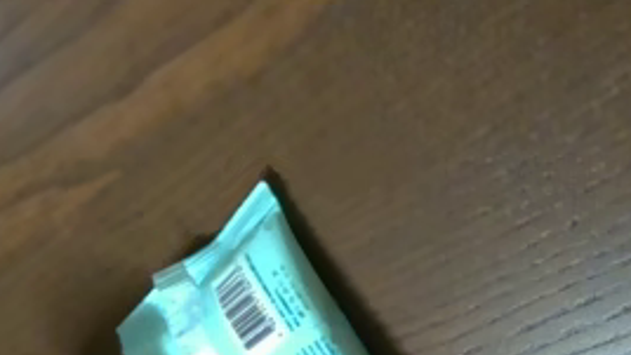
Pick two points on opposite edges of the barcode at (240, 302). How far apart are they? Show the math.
True span ≈ 2.3 cm
Opposite edges: (225, 278), (263, 341)
Span in pixels = √((263 - 225)² + (341 - 278)²) = 74 px
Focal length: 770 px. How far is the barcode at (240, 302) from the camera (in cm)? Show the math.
Distance = focal length × true span / span in pixels = 770 × 2.3 / 74 = 23.9 cm
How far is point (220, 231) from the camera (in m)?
0.25
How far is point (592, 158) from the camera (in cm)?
19.2
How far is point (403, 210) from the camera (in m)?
0.22
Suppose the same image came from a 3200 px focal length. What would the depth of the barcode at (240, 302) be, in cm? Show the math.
Distance = focal length × true span / span in pixels = 3200 × 2.3 / 74 = 99.5 cm
